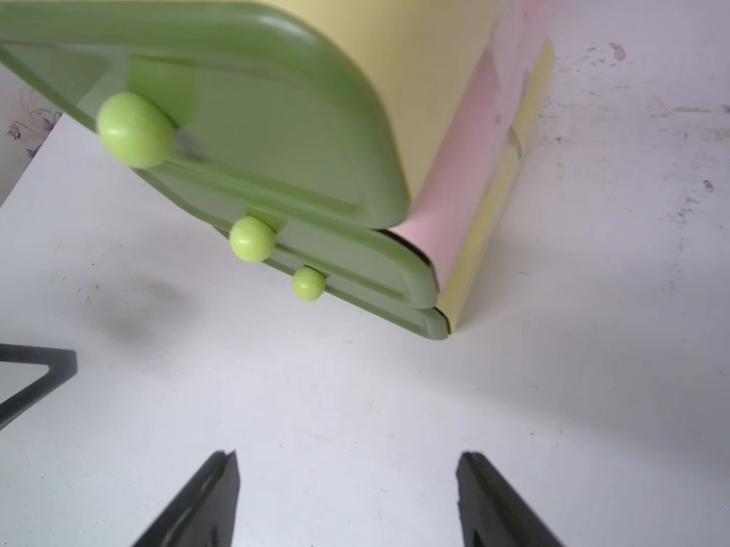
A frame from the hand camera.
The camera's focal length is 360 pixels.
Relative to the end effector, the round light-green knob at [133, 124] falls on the left.
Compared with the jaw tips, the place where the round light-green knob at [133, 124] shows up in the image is higher.
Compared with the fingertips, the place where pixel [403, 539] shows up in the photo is lower.
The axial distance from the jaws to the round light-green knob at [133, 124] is 6.3 centimeters.
